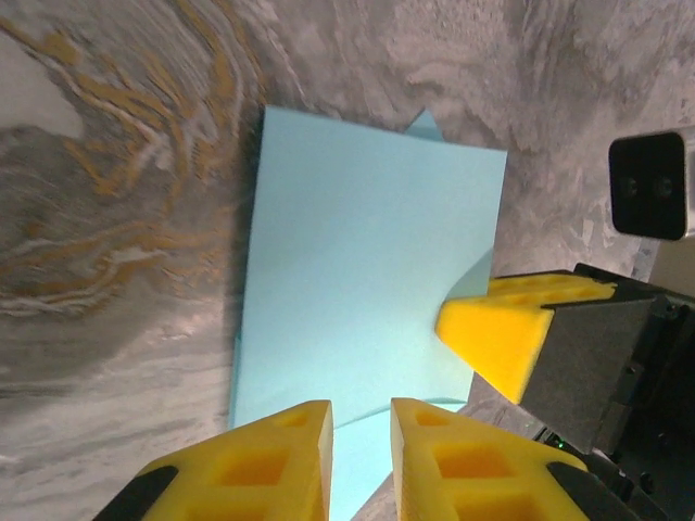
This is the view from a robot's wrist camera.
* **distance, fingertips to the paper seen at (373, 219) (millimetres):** 65
